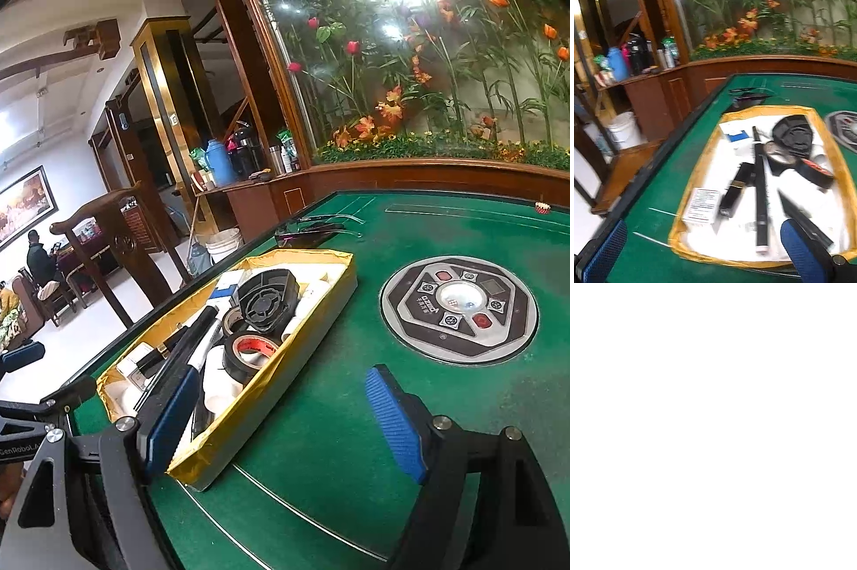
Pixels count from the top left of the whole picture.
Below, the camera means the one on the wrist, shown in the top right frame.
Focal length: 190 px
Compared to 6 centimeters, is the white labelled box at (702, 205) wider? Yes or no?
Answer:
No
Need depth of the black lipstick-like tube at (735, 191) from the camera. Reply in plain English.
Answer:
Seen from the camera, the black lipstick-like tube at (735, 191) lies at a depth of 19.9 centimeters.
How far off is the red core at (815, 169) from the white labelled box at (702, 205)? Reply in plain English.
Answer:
The direct distance between the white labelled box at (702, 205) and the red core at (815, 169) works out to 13.6 centimeters.
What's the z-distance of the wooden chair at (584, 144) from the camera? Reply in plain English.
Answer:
From the viewpoint of this photo, the wooden chair at (584, 144) is 66.6 centimeters away.
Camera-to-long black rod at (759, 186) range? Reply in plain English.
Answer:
The estimated depth of the long black rod at (759, 186) from the camera is 19.9 centimeters.
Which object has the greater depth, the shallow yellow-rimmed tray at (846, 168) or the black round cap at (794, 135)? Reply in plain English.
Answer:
From the camera's viewpoint, the farther of the shallow yellow-rimmed tray at (846, 168) and the black round cap at (794, 135) is the black round cap.
